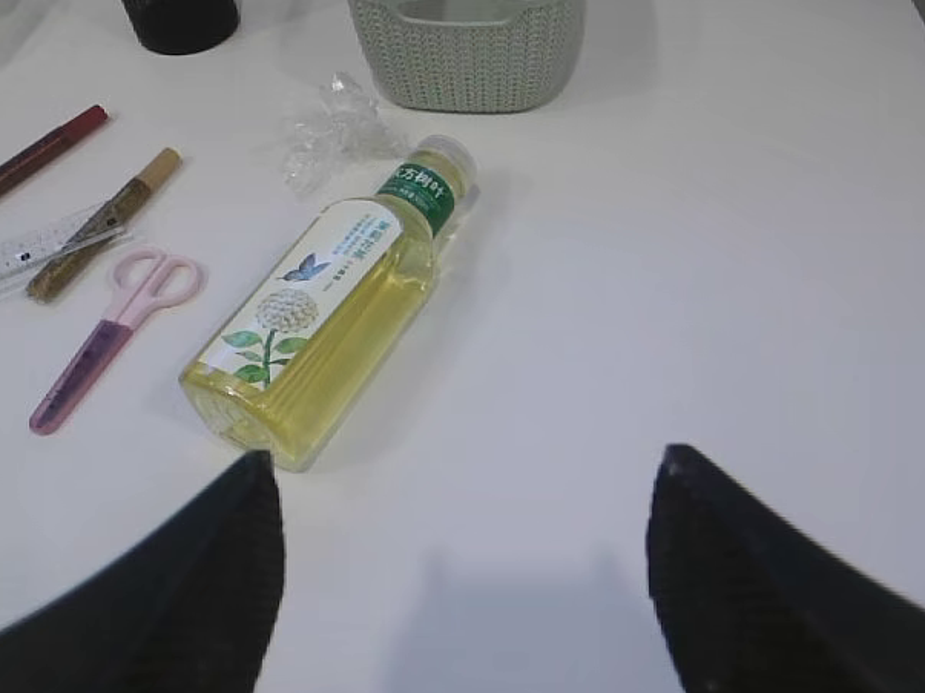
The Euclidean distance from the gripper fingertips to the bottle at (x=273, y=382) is 218 millimeters.
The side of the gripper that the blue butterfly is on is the left.
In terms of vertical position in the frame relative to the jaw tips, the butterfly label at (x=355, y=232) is further up.
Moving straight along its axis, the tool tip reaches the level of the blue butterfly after 237 millimeters.
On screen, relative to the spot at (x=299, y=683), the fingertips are higher.
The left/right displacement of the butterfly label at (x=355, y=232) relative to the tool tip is 48 millimeters to the left.
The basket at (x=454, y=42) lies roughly 391 millimeters from the fingertips.
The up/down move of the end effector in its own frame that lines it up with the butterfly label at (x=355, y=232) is 45 millimeters down.
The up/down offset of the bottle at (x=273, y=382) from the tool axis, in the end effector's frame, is 88 millimeters down.
